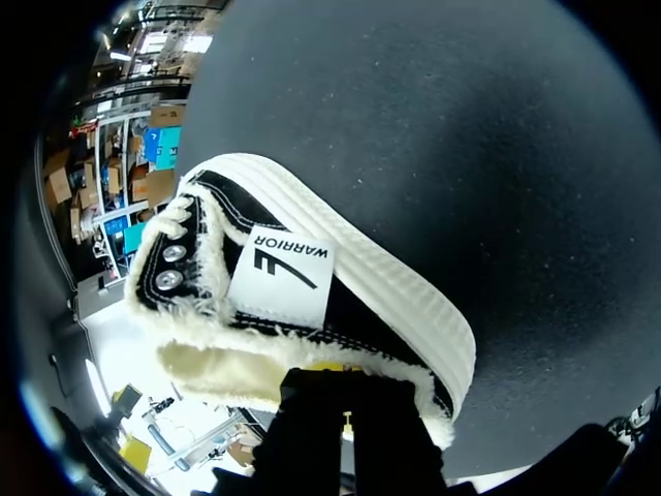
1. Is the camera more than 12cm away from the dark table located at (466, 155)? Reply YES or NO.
NO
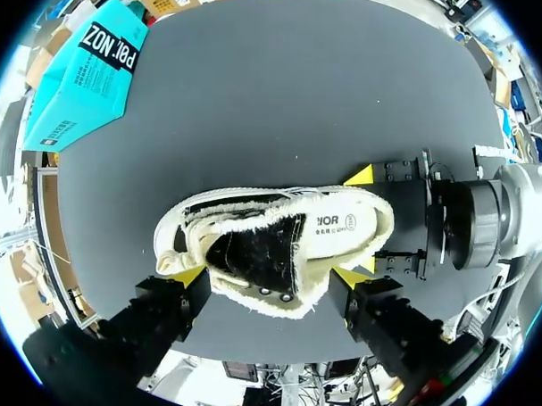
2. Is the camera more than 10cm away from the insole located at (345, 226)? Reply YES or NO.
YES
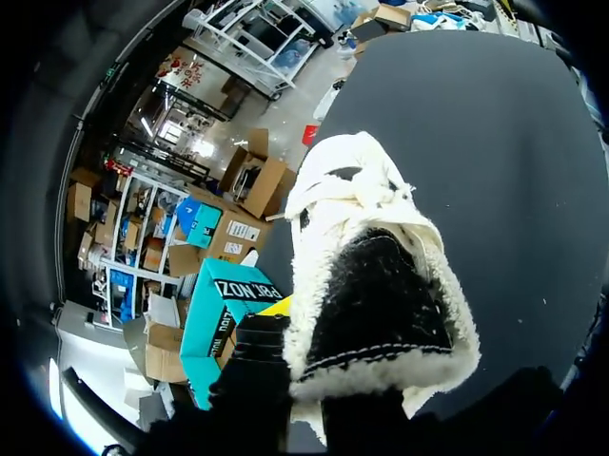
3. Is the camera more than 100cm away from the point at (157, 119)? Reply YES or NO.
YES
